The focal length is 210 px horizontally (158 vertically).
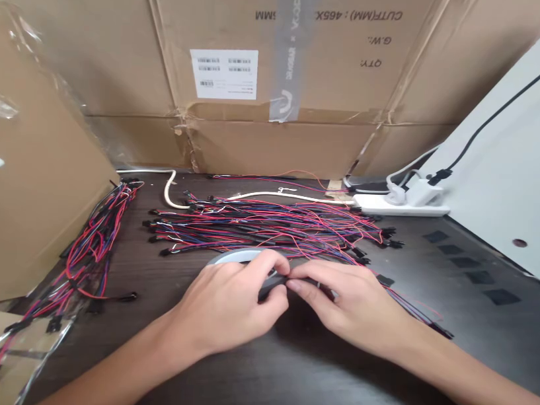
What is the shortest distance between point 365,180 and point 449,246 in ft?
0.75

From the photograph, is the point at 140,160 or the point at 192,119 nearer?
the point at 192,119

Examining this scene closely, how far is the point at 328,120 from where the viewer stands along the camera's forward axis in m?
0.38

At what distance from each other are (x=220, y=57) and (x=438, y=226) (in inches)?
20.43

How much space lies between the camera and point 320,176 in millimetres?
519

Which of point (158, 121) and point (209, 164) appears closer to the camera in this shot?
point (158, 121)

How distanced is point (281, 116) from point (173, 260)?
1.176 ft

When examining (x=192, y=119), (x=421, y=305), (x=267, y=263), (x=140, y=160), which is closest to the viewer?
(x=267, y=263)

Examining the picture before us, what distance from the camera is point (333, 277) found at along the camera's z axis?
0.615 ft

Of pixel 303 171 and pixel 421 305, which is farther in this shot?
pixel 303 171

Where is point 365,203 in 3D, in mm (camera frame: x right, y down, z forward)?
(175, 1, 409)

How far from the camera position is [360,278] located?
0.18 m

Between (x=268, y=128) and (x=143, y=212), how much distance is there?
1.039 ft

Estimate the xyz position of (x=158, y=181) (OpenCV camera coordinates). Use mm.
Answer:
(-265, -66, 464)

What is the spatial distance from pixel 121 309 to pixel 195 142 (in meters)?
0.39

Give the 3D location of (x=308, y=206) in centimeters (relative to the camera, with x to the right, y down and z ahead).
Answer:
(6.9, 1.0, 40.0)

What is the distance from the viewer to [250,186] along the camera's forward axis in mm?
468

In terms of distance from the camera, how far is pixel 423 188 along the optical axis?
1.263ft

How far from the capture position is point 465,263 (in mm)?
343

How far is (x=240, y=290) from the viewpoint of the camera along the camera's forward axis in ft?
0.55

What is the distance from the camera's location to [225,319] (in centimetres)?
16.0

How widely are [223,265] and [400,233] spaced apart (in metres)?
0.33

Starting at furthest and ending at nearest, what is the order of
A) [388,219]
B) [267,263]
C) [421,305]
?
[388,219]
[421,305]
[267,263]
